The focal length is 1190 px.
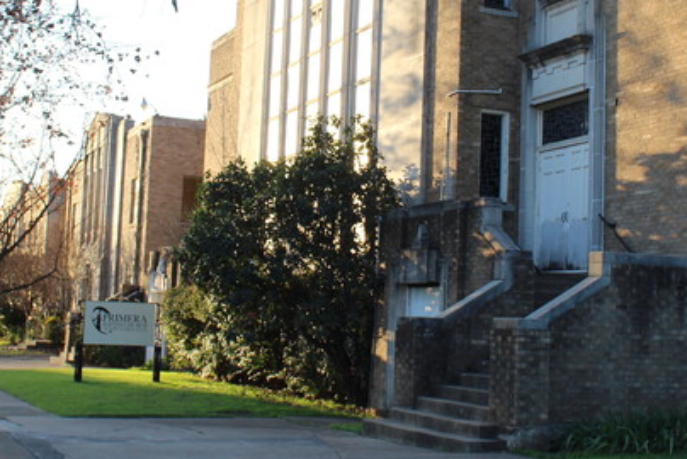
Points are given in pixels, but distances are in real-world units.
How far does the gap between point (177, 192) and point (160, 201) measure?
72cm

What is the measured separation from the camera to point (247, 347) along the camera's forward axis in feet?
68.7

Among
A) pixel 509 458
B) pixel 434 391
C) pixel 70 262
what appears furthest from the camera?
pixel 70 262

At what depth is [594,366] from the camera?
14.0m

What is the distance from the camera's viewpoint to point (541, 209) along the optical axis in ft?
65.0

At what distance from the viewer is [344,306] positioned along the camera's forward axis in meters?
19.6

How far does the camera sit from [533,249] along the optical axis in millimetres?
19768

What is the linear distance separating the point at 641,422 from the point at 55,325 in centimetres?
3444

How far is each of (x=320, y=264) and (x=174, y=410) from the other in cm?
328

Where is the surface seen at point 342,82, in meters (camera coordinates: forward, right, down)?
(24.18, -0.02, -3.00)

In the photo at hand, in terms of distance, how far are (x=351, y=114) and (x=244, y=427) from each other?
8528 millimetres

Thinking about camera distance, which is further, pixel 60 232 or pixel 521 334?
pixel 60 232

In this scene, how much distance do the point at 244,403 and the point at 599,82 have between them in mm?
7990

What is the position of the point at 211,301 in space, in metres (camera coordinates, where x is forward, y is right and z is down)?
(20.76, -2.26, 1.23)

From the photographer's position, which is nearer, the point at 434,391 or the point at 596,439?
the point at 596,439

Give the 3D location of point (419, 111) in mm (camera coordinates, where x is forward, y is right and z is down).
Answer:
(20863, 1332, -2079)

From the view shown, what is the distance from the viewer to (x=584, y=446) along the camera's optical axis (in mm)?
13521

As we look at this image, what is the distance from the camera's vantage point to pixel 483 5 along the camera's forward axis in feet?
66.6

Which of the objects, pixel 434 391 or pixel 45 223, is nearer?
pixel 434 391

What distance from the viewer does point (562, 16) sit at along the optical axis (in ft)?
63.4

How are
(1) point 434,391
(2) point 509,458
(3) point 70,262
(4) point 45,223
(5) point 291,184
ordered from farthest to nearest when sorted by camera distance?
(4) point 45,223, (3) point 70,262, (5) point 291,184, (1) point 434,391, (2) point 509,458

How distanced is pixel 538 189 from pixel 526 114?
4.27 ft

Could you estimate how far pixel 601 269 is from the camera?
14039 mm
